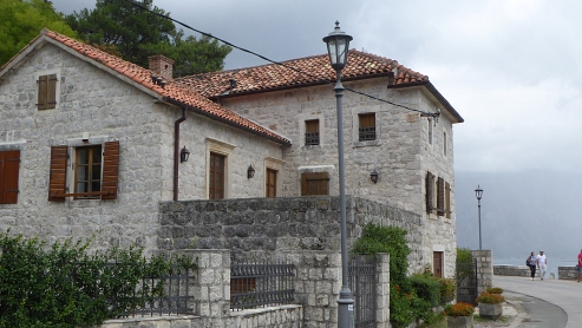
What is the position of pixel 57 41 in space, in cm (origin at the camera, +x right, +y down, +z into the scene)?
(-686, -360, 1770)

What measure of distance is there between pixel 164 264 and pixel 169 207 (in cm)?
726

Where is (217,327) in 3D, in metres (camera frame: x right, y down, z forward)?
(-1.11, 2.48, 9.24)

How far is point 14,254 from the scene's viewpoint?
22.4 ft

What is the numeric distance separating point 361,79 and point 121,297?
49.8ft

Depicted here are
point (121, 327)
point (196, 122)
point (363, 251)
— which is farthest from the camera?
point (196, 122)

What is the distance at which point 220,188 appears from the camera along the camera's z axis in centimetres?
1841

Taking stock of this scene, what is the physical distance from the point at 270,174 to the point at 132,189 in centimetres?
645

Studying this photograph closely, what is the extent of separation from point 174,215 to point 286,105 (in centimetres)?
839

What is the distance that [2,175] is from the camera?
1795 cm

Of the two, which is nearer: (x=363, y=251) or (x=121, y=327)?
(x=121, y=327)

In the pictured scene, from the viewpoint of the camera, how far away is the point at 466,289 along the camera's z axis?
24984 millimetres

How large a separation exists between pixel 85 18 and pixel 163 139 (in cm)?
2476

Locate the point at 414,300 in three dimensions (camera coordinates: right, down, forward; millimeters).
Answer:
(3187, 3536, 16282)

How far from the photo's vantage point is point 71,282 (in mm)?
7288

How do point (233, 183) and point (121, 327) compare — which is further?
point (233, 183)

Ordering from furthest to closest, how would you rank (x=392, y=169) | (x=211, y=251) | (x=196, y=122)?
1. (x=392, y=169)
2. (x=196, y=122)
3. (x=211, y=251)

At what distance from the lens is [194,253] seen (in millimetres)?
9122

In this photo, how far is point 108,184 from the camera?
54.0 feet

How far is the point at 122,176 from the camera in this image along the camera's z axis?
16.5 metres

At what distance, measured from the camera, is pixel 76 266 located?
24.4 feet

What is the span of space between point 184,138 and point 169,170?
1.19m
